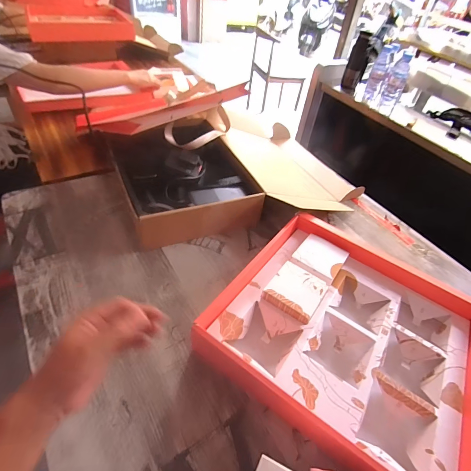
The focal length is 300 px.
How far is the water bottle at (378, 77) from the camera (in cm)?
114.0
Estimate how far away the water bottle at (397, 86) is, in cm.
111.7
